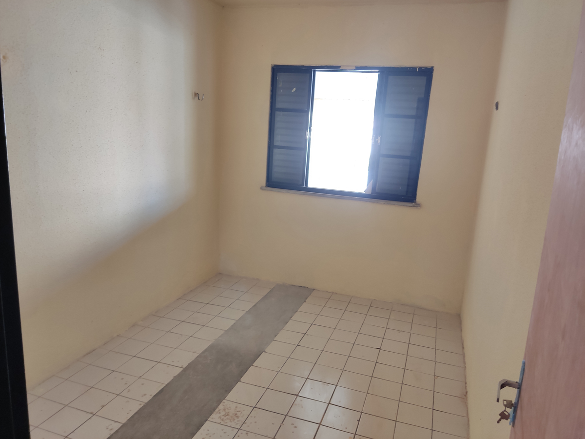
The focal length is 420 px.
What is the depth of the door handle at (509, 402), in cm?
104.0
